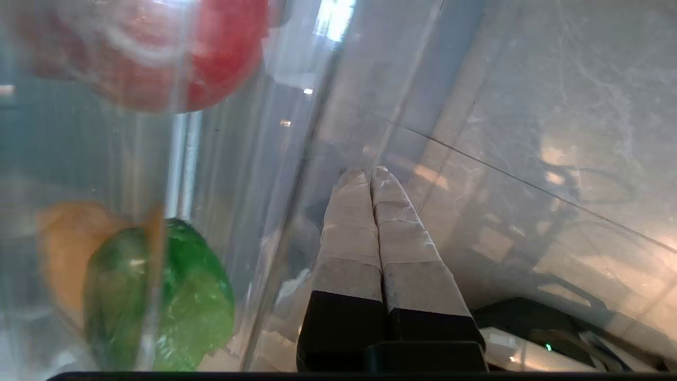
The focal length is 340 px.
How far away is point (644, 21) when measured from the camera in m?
0.72

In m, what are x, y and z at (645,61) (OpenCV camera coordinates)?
(0.672, -0.275, 0.736)

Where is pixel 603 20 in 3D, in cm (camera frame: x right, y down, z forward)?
(59.6, -37.1, 75.6)

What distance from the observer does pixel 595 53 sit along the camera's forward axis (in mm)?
773

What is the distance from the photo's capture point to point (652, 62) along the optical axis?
73.1 cm

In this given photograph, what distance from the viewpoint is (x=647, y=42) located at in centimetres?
72.9

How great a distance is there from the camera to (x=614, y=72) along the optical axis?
764 millimetres

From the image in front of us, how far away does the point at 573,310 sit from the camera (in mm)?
960

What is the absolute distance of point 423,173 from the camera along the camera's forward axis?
102.4 cm

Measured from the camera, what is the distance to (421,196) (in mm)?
1048

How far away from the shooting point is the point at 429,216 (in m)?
1.05
